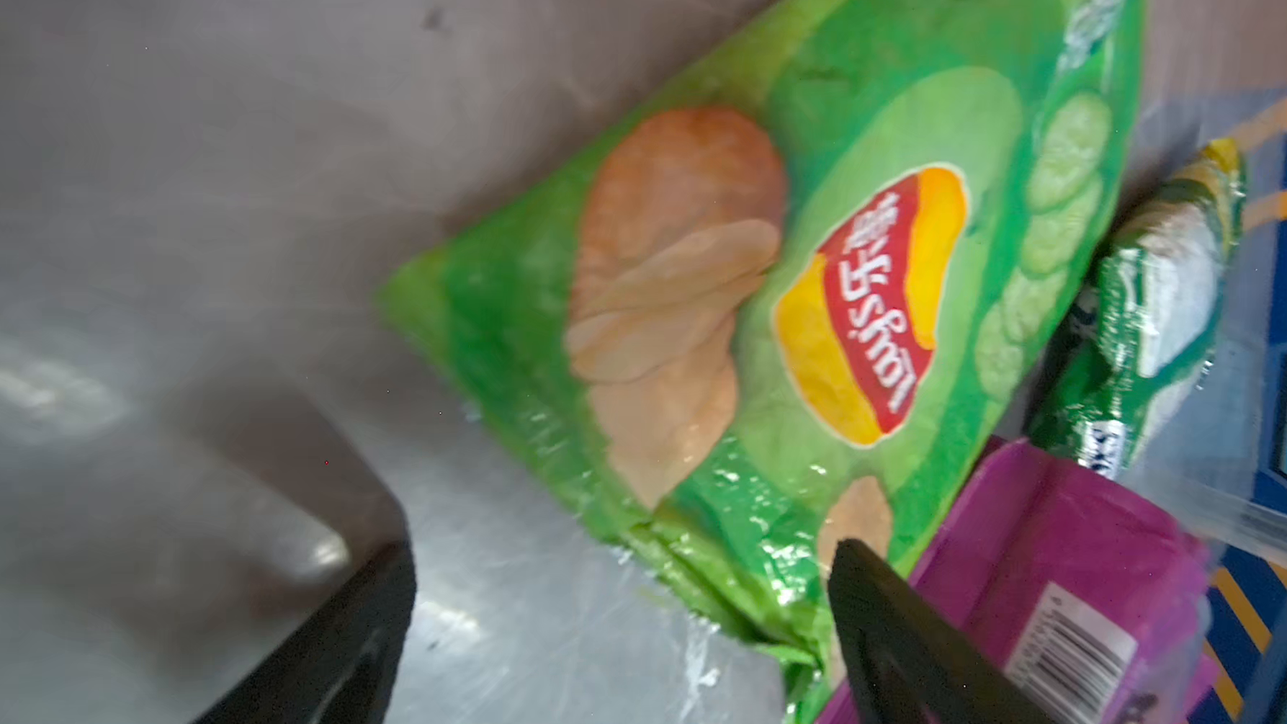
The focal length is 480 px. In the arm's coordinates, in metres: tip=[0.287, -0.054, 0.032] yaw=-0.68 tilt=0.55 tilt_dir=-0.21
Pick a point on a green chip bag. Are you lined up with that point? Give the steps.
Green chip bag: pixel (744, 327)
Spot straight below the gripper: (599, 544)
Offset right in the picture ≈ 0.038 m
Offset up in the picture ≈ 0.039 m
Picture right, in the arm's axes = (cos(yaw), sin(yaw)) = (cos(-0.68), sin(-0.68)) = (0.778, -0.629)
Picture up, in the arm's axes = (-sin(yaw), cos(yaw)) = (0.629, 0.778)
Move = offset right × picture right + offset up × picture up = 0.038 × (0.778, -0.629) + 0.039 × (0.629, 0.778) = (0.054, 0.006) m
Target = tip + move = (0.287, -0.054) + (0.054, 0.006) = (0.341, -0.048) m
Distance to move = √(0.054² + 0.006²) = 0.054 m
Lined up (within 0.02 m)? 0.054 ≥ 0.02, so no
